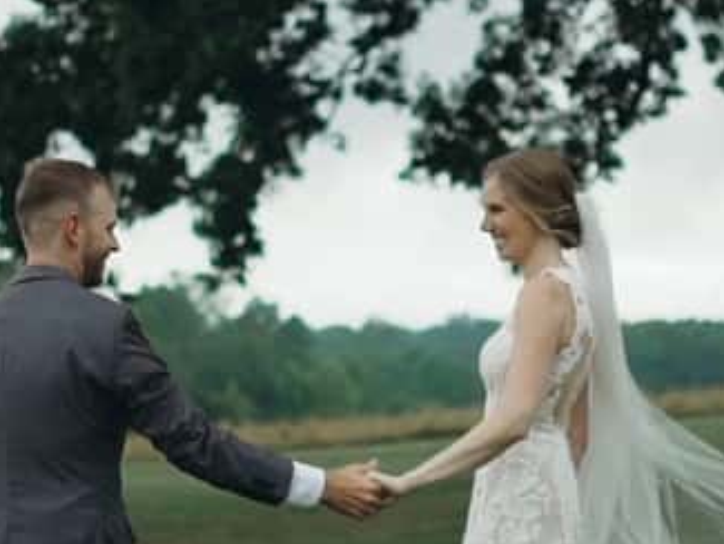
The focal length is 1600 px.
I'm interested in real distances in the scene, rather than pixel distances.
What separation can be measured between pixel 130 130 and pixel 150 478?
65.5 feet

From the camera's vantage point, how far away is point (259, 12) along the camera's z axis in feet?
68.7

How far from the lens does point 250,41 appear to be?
20590 millimetres

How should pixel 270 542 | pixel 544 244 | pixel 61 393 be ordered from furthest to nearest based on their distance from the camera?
pixel 270 542 > pixel 544 244 > pixel 61 393

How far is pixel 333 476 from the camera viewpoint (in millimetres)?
6139

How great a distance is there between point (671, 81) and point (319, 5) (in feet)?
17.8

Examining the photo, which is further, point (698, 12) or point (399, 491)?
point (698, 12)

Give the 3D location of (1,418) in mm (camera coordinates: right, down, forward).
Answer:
(-1105, 447, 4916)

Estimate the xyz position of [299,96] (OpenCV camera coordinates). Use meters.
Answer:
(-0.90, -2.53, 23.38)

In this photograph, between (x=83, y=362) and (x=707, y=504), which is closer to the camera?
(x=83, y=362)

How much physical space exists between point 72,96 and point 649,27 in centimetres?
789

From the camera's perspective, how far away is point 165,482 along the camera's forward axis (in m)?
37.9

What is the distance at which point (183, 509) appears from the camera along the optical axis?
2795 cm

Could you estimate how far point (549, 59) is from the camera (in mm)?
25207

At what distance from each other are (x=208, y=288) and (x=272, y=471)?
1818cm

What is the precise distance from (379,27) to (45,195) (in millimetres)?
19429

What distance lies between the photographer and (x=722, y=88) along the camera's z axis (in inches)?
931

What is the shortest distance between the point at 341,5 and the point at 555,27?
3.48 meters

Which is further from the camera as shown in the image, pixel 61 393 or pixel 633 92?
pixel 633 92

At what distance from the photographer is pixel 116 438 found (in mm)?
5082

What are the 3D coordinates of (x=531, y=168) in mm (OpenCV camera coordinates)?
(639, -390, 6057)

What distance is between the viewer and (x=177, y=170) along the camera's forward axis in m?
22.9

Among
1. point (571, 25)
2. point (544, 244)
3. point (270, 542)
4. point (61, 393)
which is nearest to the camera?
point (61, 393)
